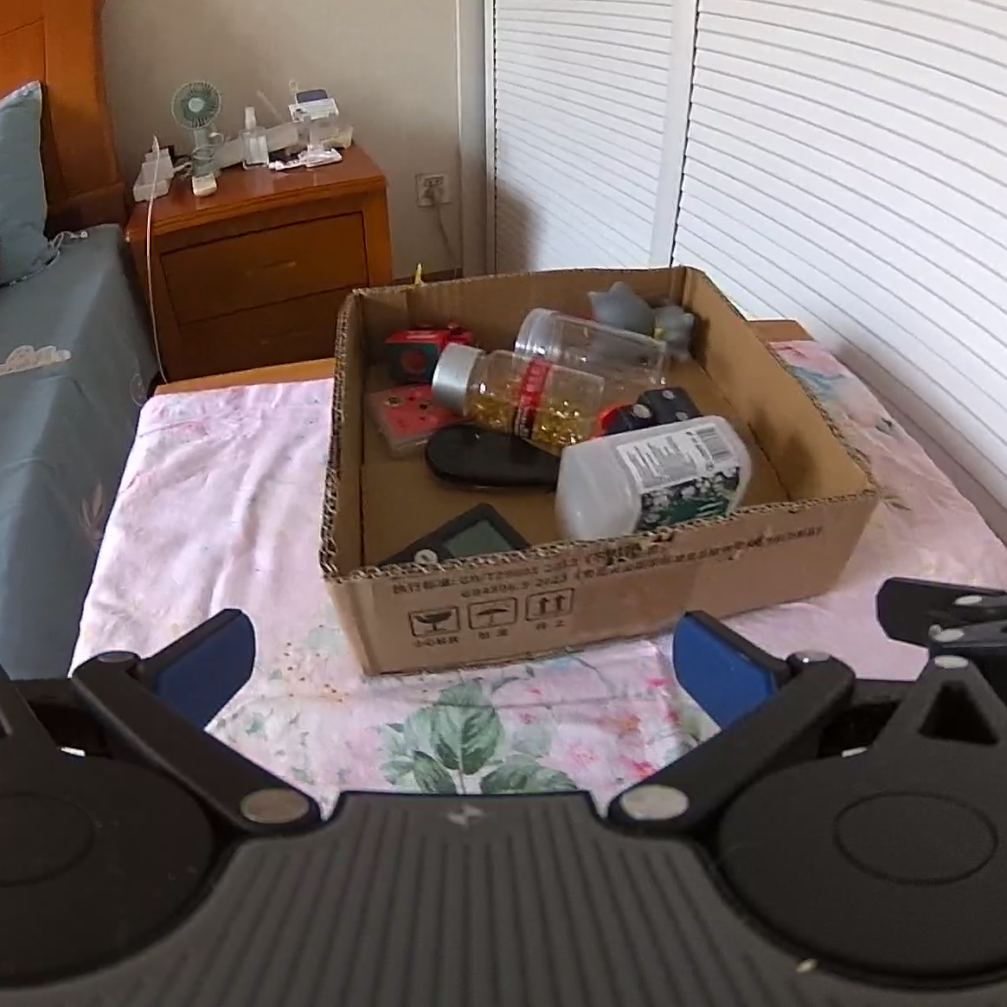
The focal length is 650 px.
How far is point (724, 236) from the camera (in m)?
0.711
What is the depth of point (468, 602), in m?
0.250
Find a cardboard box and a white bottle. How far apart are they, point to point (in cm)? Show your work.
Cardboard box: pixel (555, 594), depth ~ 25.6 cm
White bottle: pixel (651, 477), depth ~ 26.9 cm
Difference across the image ~ 6.4 cm
Depth difference = 26.9 - 25.6 = 1.3 cm
Straight-line distance = sqrt(difference across the image**2 + depth difference**2) = sqrt(6.4**2 + 1.3**2) = 6.5 cm
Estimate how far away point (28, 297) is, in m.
0.825
